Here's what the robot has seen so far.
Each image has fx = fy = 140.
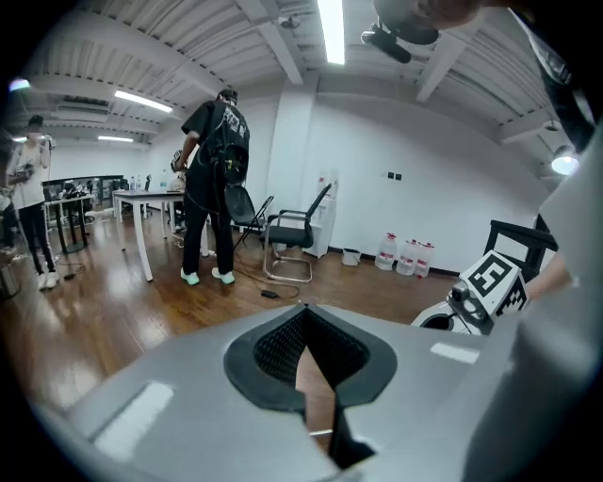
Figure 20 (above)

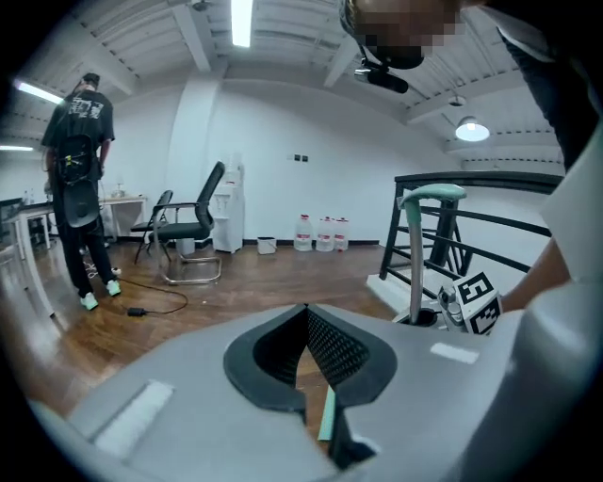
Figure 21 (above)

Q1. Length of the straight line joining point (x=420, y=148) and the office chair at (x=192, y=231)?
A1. ~4.06 meters

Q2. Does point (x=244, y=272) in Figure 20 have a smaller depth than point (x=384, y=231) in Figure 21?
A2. yes

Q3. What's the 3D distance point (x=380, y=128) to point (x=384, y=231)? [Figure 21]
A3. ~1.94 meters

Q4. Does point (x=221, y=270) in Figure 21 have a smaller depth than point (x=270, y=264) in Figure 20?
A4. yes

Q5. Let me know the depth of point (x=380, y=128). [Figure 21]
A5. ~1.96 meters

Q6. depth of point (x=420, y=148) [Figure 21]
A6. ~2.22 meters

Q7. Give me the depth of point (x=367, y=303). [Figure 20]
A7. ~1.10 meters

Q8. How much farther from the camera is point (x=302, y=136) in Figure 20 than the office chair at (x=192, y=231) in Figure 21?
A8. 0.82 meters

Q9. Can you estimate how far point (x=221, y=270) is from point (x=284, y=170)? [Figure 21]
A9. ~1.51 meters

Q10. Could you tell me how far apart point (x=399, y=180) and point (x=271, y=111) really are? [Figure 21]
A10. ~1.92 meters

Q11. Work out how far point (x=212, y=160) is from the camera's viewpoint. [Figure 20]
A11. ~0.73 meters

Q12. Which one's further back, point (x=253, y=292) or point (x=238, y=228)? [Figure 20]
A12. point (x=238, y=228)

